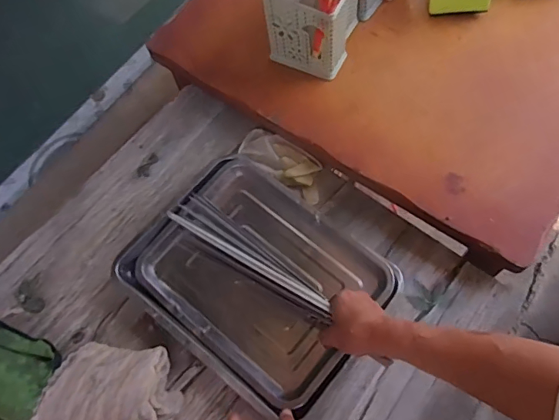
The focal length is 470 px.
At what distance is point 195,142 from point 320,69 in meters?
0.255

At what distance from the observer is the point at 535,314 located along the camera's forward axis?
130.5 centimetres

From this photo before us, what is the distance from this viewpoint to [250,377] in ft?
2.189

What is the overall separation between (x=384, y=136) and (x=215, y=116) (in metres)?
0.317

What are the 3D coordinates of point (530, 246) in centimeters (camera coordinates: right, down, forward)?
(37.9, 5.4, 66.9)

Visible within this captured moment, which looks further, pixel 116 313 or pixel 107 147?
pixel 107 147

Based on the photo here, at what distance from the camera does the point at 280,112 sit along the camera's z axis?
808mm

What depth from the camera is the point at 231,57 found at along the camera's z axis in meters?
0.889

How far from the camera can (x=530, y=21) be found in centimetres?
83.3

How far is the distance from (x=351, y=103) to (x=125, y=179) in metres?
0.407

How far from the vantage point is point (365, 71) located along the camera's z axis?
2.687ft

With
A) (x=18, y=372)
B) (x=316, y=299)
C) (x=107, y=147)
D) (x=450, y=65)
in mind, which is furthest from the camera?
(x=107, y=147)

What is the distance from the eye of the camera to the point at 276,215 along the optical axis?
2.541 feet

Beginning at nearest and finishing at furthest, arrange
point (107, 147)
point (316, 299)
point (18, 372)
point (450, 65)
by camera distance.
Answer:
point (316, 299), point (18, 372), point (450, 65), point (107, 147)

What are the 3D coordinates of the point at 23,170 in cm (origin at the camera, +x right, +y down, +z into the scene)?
(-57.0, -8.7, 115.2)

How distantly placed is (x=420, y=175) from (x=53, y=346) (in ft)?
1.978

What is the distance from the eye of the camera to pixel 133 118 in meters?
1.208

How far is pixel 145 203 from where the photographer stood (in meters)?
0.825

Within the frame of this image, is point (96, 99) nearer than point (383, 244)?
No

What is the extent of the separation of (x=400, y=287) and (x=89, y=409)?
1.471 ft

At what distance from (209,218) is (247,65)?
0.992ft

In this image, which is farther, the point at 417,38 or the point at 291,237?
the point at 417,38

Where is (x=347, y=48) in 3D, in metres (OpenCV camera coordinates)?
(0.126, -0.294, 0.857)
